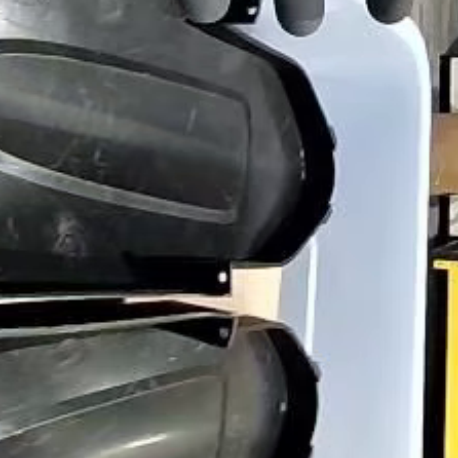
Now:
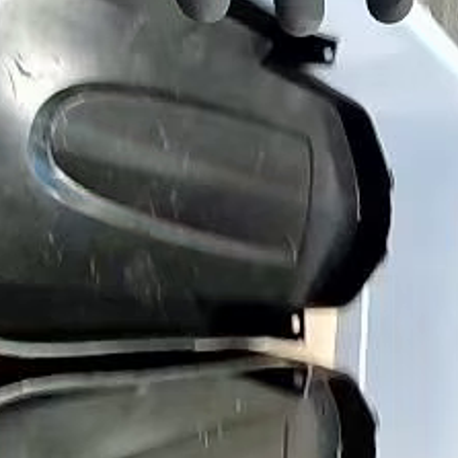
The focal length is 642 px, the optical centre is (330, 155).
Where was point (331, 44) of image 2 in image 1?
[255, 0]
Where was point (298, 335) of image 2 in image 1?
[227, 290]
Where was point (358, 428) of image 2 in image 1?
[302, 379]
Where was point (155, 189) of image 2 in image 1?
[76, 148]
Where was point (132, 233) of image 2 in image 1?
[53, 191]
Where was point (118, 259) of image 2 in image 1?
[38, 217]
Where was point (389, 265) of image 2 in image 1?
[328, 221]
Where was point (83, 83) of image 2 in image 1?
out of view
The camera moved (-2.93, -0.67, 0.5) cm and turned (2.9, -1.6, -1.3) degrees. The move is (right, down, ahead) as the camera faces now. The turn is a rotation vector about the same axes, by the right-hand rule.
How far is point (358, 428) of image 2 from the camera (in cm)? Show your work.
Same point in image 1: (302, 379)
Lens distortion: small
Without the rotation = (302, 379) rotated by (-2.9, 1.6, 1.3) degrees = (314, 415)
Parallax in x = 314 − 358 = -44 px
Pixels from centre = 314 − 330 = -16 px
Depth = (focal length × move right − pixels from centre × move ahead) ÷ parallax = (642 × (-2.93) − (-16) × 0.5) ÷ (-44) = (-1881.06 − (-8)) ÷ (-44) = -1873.06 ÷ (-44) = 42.6 cm
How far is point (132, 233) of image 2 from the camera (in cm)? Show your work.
Same point in image 1: (53, 191)
Lens distortion: small
Without the rotation = (53, 191) rotated by (-2.9, 1.6, 1.3) degrees = (72, 217)
Parallax in x = 72 − 132 = -60 px
Pixels from centre = 72 − 330 = -258 px
Depth = (focal length × move right − pixels from centre × move ahead) ÷ parallax = (642 × (-2.93) − (-258) × 0.5) ÷ (-60) = (-1881.06 − (-129)) ÷ (-60) = -1752.06 ÷ (-60) = 29.2 cm
